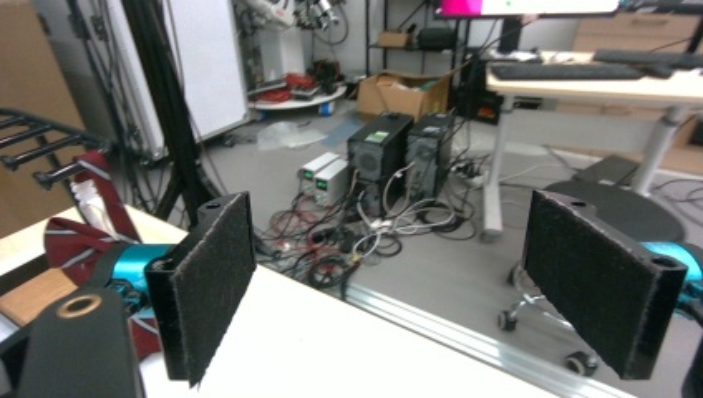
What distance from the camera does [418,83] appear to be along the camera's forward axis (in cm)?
258.6

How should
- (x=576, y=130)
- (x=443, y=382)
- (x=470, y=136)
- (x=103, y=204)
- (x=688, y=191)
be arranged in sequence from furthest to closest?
(x=470, y=136) > (x=688, y=191) > (x=576, y=130) > (x=443, y=382) > (x=103, y=204)

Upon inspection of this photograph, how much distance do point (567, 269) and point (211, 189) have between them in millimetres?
1429

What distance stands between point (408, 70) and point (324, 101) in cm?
81.1

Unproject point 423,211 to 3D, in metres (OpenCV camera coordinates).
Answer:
(0.330, 0.060, 1.653)

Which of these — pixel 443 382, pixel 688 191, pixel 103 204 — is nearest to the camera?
pixel 103 204

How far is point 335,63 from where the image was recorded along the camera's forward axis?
3.081 metres

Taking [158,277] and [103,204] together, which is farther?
[103,204]

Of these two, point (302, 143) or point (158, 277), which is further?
point (302, 143)

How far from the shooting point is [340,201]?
5.632 ft

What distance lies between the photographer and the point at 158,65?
1109 mm

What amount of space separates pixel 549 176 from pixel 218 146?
1.998 meters

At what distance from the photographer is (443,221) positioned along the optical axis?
5.176ft

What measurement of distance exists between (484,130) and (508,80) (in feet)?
4.803

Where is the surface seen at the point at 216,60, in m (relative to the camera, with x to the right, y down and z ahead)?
(-0.771, -0.787, 2.050)

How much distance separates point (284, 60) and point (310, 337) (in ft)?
9.063

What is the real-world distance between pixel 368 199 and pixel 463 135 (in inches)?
47.72

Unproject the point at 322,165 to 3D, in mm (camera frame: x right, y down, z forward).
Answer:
(-141, -162, 1759)

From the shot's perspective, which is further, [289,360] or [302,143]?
[302,143]

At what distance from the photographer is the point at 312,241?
1.463m

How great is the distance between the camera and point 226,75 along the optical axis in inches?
84.23

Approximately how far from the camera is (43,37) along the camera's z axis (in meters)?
1.399

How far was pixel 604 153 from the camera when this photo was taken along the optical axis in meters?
2.015
